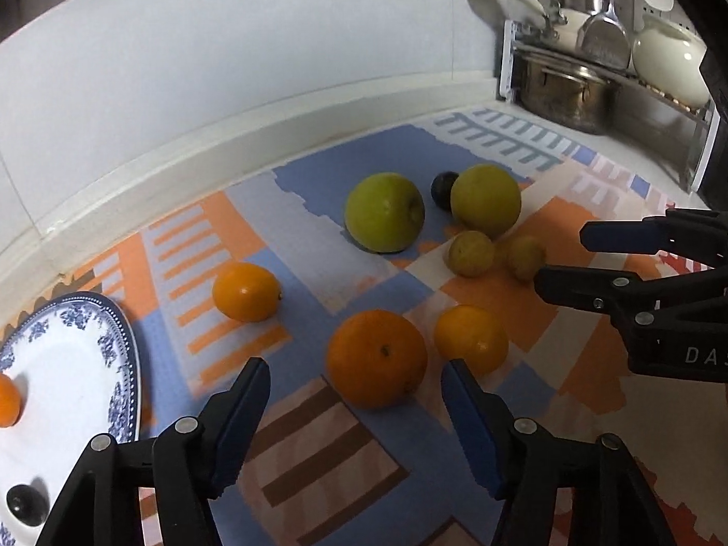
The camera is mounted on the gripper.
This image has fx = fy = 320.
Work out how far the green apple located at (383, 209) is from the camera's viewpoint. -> 172 mm.
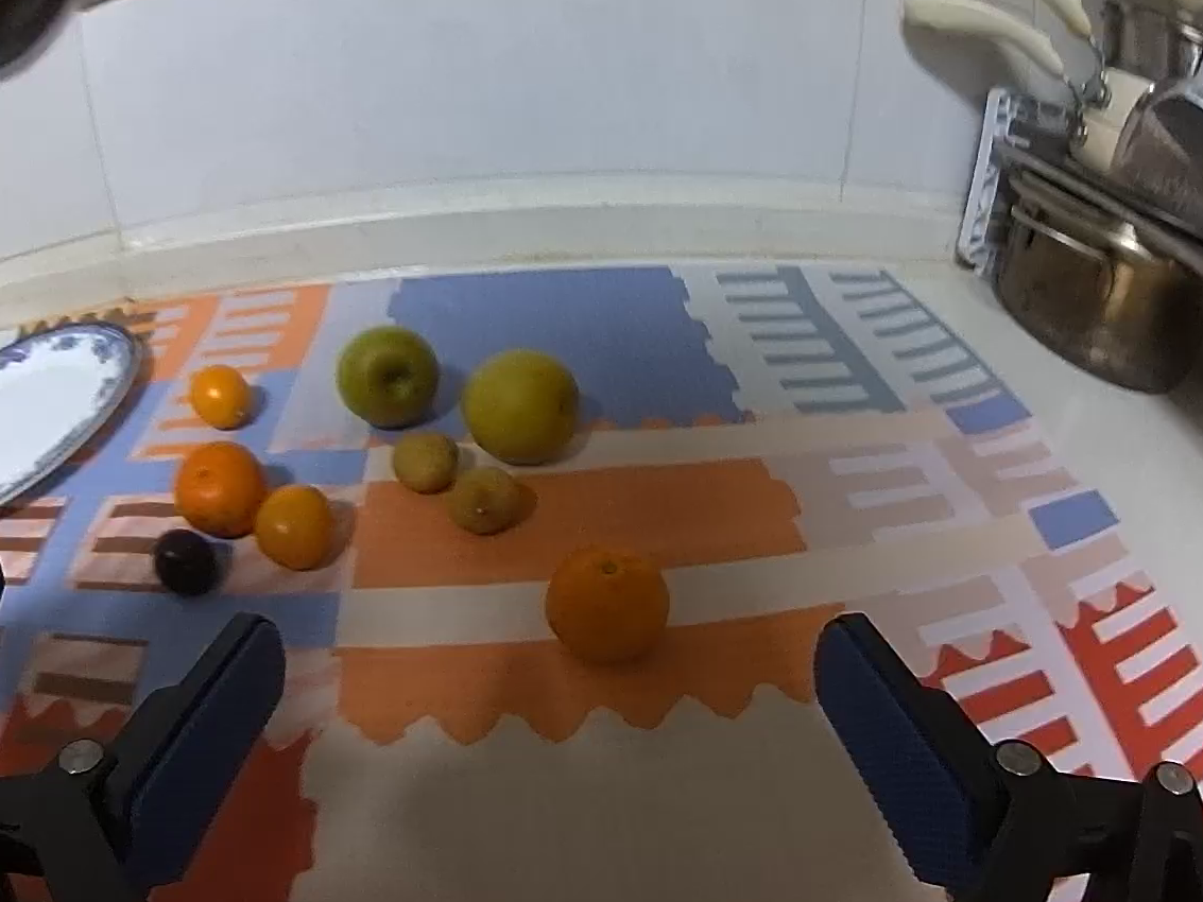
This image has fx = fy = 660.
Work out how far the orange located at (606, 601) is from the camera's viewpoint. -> 194 mm.
